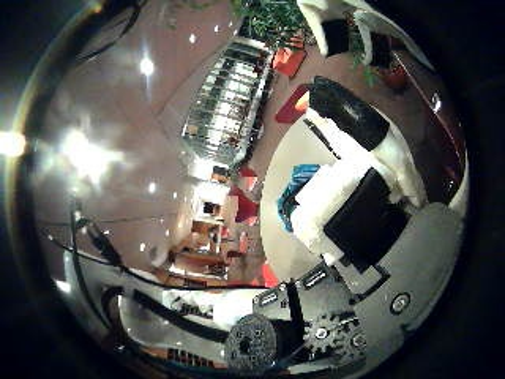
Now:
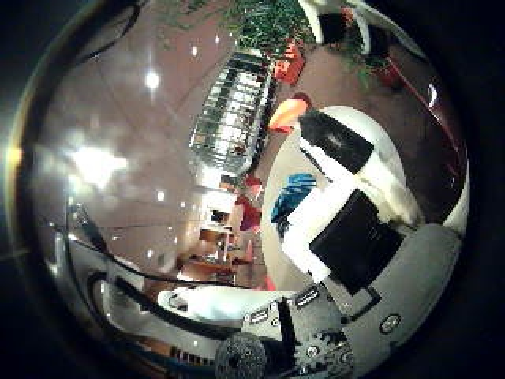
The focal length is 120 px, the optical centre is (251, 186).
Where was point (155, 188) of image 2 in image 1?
[147, 180]
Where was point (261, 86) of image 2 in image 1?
[258, 76]
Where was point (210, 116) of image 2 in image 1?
[204, 105]
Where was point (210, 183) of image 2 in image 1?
[202, 175]
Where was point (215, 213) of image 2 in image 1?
[206, 205]
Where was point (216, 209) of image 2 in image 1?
[208, 201]
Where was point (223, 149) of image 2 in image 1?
[216, 139]
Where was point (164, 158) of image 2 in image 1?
[156, 148]
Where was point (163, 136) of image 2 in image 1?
[155, 125]
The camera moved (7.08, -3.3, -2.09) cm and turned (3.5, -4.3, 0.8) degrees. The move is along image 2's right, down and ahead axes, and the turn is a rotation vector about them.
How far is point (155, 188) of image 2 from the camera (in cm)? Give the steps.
In image 1: (147, 180)
Lens distortion: too large to triangulate
Depth ≈ 260.2 cm
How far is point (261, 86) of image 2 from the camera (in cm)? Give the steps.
In image 1: (258, 76)
Lens distortion: too large to triangulate
Depth ≈ 433.7 cm
